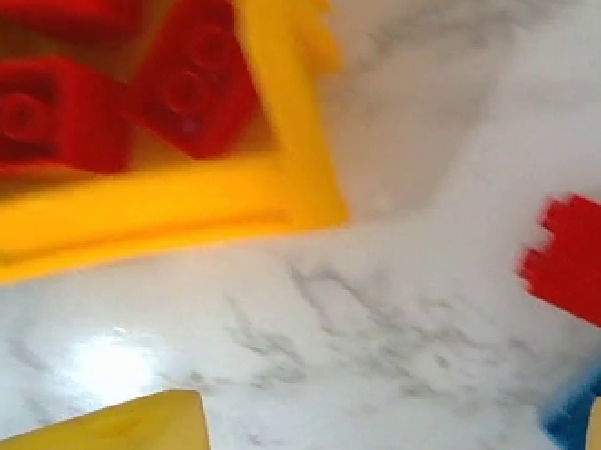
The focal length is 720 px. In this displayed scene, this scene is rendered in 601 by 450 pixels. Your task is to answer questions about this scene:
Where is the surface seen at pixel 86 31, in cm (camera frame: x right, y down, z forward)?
(-7.0, -6.4, 24.0)

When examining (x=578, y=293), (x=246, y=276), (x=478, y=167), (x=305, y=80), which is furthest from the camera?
(x=246, y=276)

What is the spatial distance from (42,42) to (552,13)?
17.2 cm

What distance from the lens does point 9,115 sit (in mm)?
215

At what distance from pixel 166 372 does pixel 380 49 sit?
12.6cm

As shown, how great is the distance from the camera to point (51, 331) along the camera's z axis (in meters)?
0.258

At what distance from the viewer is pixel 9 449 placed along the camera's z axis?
8.1cm

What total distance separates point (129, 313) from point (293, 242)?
61mm

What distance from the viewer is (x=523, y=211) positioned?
8.40 inches

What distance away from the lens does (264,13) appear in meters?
0.160

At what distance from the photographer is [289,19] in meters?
0.164

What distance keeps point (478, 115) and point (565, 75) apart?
1.17 inches

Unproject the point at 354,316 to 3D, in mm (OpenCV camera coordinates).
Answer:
(17, 28, 227)

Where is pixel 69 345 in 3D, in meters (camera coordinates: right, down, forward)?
(-0.076, 0.040, 0.256)

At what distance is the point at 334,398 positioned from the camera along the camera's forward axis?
0.748 ft

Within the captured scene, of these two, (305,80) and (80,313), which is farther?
(80,313)

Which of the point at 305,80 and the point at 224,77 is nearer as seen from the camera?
the point at 305,80

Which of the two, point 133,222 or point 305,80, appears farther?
point 133,222

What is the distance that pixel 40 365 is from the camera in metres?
0.258

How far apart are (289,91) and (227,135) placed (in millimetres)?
58

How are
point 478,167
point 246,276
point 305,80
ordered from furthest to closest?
point 246,276, point 478,167, point 305,80

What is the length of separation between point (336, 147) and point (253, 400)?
0.084 meters

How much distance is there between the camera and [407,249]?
0.223 meters
